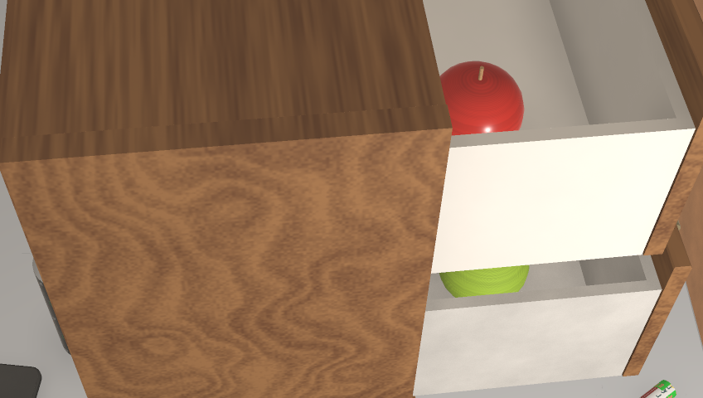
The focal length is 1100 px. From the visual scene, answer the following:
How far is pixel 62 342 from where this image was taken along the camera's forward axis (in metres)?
0.997

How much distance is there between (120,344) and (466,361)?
24.8 cm

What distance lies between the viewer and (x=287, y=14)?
1.829 ft

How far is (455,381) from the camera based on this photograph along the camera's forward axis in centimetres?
78.5

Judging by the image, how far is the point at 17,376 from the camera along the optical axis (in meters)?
0.987

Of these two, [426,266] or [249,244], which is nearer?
[249,244]

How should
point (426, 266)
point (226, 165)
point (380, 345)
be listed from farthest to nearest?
1. point (380, 345)
2. point (426, 266)
3. point (226, 165)

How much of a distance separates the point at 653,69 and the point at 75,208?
32.0 centimetres

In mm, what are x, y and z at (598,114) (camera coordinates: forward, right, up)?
(709, 160, 55)

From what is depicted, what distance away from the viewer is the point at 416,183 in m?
0.547

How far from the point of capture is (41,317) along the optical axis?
1.033 m

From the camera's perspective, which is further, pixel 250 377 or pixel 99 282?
pixel 250 377

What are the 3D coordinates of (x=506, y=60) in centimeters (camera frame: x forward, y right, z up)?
(76.5, 10.8, 9.7)

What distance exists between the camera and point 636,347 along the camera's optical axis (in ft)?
2.531

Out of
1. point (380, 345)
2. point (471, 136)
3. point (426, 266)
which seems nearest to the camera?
point (471, 136)

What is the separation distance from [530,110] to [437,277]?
0.175 meters

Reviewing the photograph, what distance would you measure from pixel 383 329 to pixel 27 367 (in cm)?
46.0

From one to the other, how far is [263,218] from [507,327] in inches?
9.50

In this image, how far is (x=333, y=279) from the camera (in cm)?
61.0

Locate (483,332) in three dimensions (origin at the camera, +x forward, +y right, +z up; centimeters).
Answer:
(73.1, 8.8, -8.9)

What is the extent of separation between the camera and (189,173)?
519 millimetres

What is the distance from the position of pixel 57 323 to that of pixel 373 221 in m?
0.485

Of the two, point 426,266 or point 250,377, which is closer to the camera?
point 426,266
